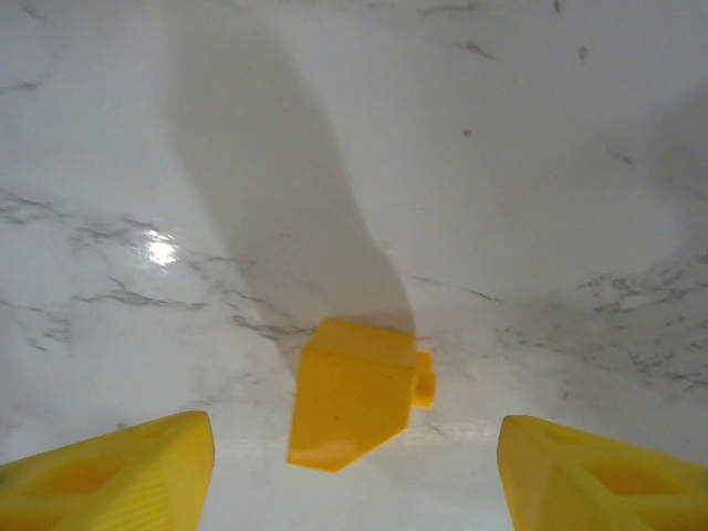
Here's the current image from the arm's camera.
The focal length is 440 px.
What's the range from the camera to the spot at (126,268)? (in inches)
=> It's 5.6 inches away.
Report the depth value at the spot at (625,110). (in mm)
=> 119 millimetres from the camera.
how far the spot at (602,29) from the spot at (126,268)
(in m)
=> roughly 0.158 metres
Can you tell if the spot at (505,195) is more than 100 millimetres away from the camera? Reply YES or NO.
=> YES.
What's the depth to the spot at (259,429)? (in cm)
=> It's roughly 14.3 centimetres from the lens.
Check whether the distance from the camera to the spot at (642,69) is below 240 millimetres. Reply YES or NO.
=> YES.
